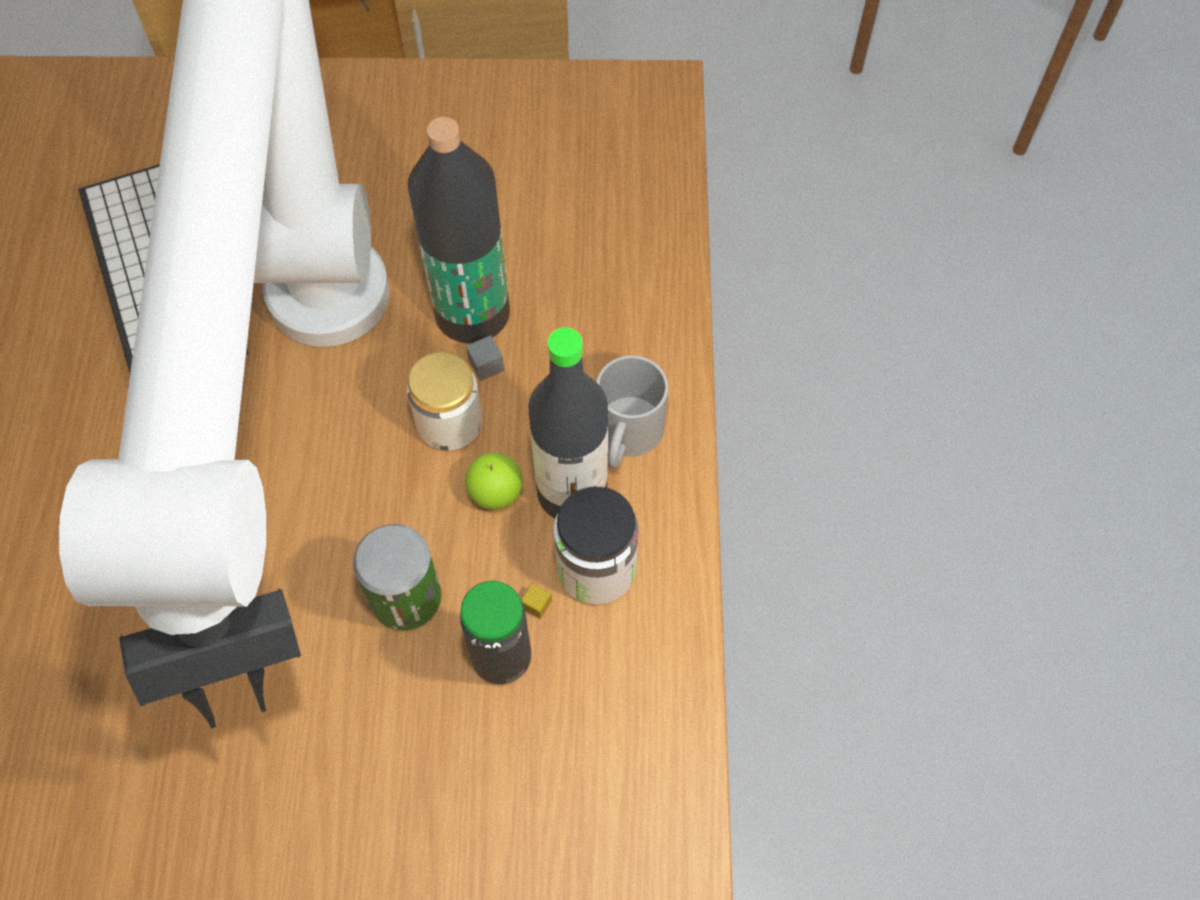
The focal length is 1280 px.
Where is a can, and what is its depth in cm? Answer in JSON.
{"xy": [397, 576], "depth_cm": 121.8}
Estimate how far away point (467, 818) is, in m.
1.22
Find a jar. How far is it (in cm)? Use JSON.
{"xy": [596, 545], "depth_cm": 121.8}
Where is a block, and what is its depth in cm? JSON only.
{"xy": [536, 600], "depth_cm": 129.9}
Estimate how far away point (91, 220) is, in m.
1.53
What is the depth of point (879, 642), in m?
2.12
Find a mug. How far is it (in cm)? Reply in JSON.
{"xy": [634, 396], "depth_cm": 142.7}
